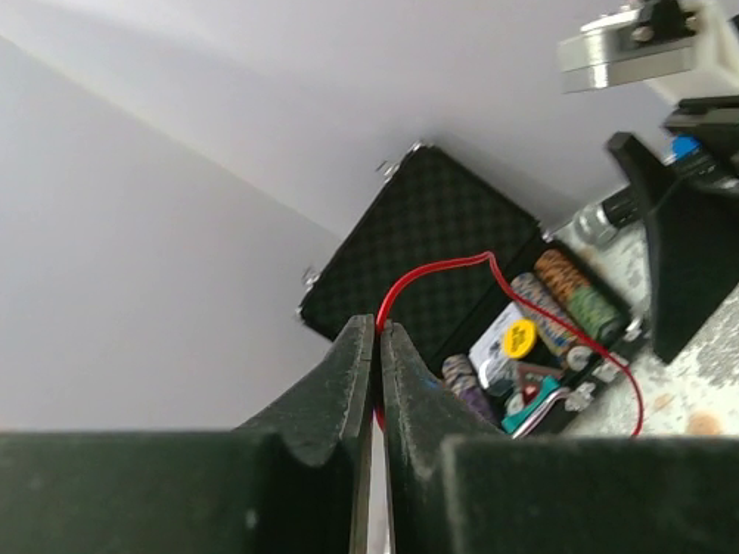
distance from camera to point [586, 264] - 0.664 m
farther one between point [120, 114] and point [629, 258] - point [120, 114]
camera range to point [221, 146] - 0.860 m
depth of point [139, 242] - 0.771 m
camera-to-point [189, 314] distance - 0.773 m
point [576, 8] range from camera - 0.584 m
spatial distance point [221, 146] to point [586, 264] - 0.540 m
